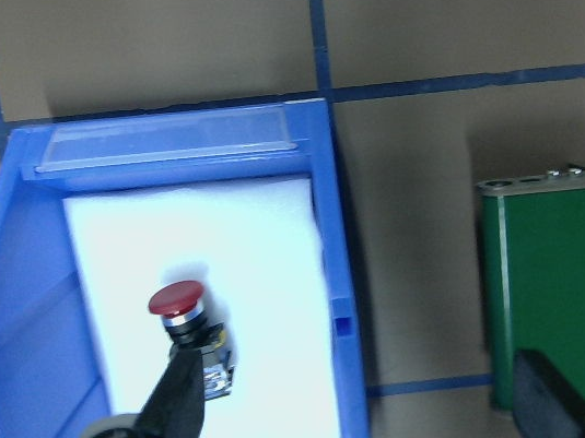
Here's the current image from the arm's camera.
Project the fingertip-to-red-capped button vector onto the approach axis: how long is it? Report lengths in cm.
16.3 cm
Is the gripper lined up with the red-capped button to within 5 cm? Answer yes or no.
No
